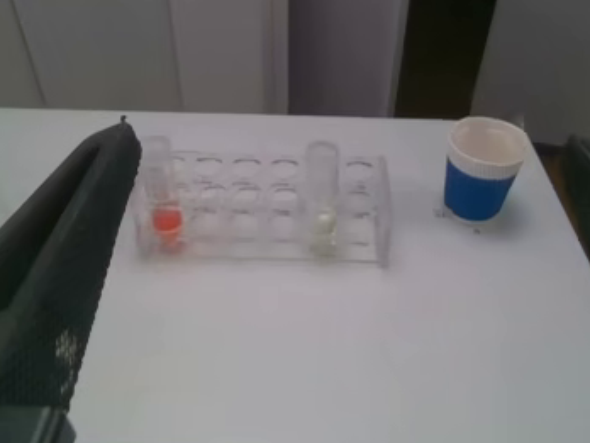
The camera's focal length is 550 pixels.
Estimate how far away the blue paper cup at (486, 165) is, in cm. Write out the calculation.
Real size ~ 10.2 cm
Edges: (480, 221), (491, 119)
Size in pixels = sqrt((491 - 480)**2 + (221 - 119)**2) = 103 px
Distance from the camera = focal length * real size / size in pixels = 550 * 10.2 / 103 = 54.5 cm
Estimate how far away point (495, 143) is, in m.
0.537
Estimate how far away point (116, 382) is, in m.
0.431
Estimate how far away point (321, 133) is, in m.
0.686
